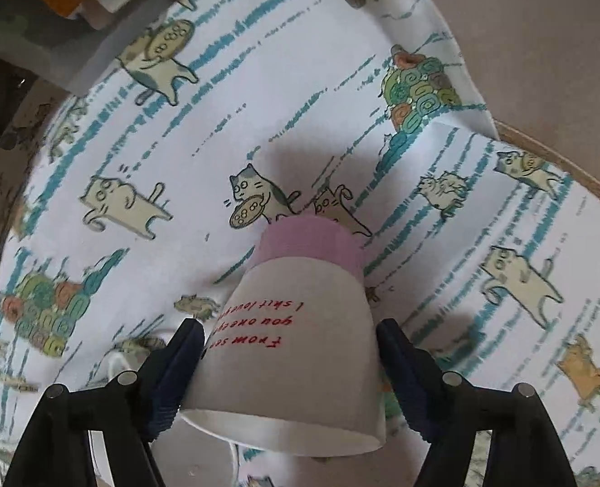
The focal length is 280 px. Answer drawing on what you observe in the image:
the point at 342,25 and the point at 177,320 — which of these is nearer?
the point at 342,25

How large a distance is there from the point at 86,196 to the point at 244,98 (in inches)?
3.78

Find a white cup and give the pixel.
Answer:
(195,464)

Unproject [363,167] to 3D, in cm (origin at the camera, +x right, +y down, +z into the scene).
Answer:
(4.5, -5.3, 18.7)

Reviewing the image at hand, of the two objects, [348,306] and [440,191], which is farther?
[440,191]

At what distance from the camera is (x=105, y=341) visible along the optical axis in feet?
0.506

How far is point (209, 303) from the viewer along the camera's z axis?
0.196m

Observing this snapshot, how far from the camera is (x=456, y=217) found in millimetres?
150

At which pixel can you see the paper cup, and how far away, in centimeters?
(304, 332), 8.7 centimeters

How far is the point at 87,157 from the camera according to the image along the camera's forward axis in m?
0.100

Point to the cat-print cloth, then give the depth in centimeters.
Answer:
(199, 124), 12.5 centimeters

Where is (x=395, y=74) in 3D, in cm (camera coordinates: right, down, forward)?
(6.9, -12.2, 16.6)

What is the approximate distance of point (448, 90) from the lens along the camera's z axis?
0.522 ft

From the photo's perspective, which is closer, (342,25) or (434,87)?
(342,25)

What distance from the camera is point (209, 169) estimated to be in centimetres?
14.1

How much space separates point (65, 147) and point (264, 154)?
0.358ft

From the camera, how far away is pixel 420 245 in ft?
0.515

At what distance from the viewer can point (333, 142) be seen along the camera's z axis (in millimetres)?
171

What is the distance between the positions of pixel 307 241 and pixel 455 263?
0.082 m

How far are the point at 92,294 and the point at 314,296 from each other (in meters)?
0.137
